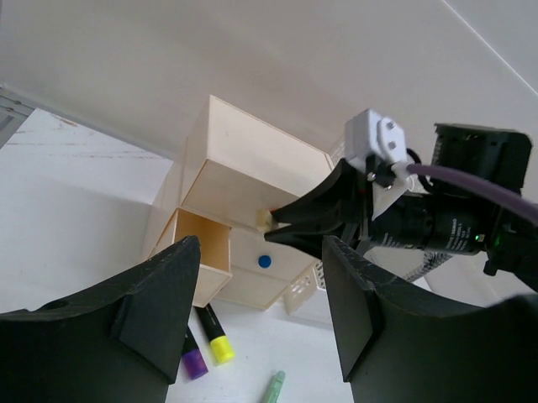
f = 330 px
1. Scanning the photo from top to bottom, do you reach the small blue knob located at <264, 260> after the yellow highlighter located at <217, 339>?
no
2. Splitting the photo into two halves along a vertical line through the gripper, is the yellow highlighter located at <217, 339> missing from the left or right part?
right
